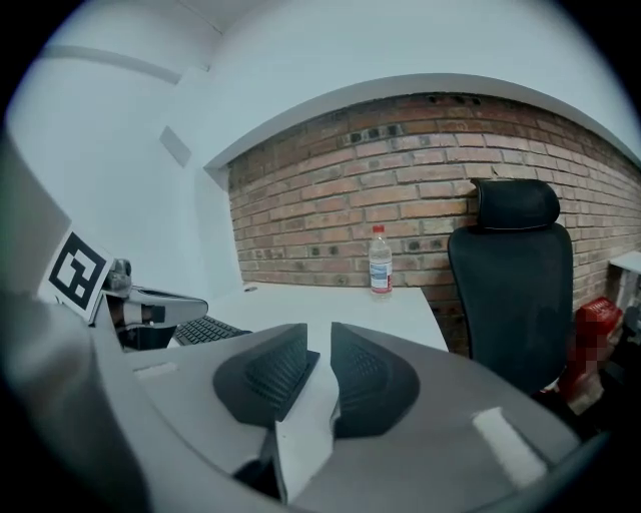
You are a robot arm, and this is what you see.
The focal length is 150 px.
Is point column 223, row 147 nearer than 1000 millimeters to the camera or not?
Answer: Yes.
camera to point column 435, row 332 distance pls
Answer: About 256 millimeters.
If you stretched a string from point column 278, row 199 straight to point column 293, row 307, how long would it be?
Answer: About 460 millimeters.
Checking: how far is point column 244, row 267 from my camera right now?
Answer: About 810 millimeters.
Guess how far point column 278, row 199 is from the lens.
Answer: About 646 millimeters.
camera to point column 385, row 286 distance pls
Answer: About 409 millimeters.
Between point column 385, row 286 and point column 435, row 332, what's the distance?
Answer: About 180 millimeters.
Estimate the camera's range to point column 368, row 174.
Answer: About 485 millimeters.
